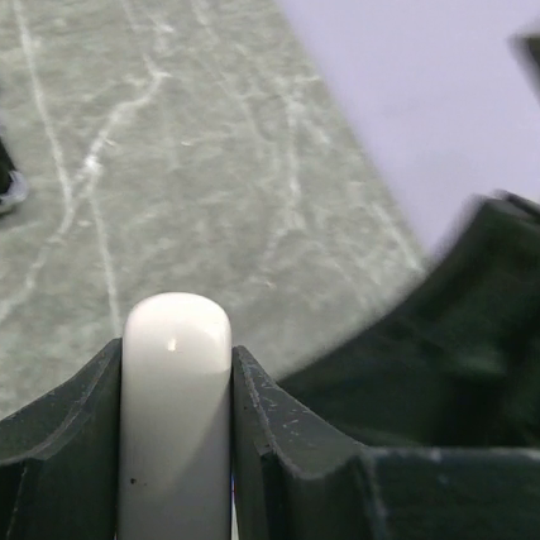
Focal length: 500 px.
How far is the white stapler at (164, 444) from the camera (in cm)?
12.3
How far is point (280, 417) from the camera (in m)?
0.090
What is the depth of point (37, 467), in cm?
6.5
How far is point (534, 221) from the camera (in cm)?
13.6
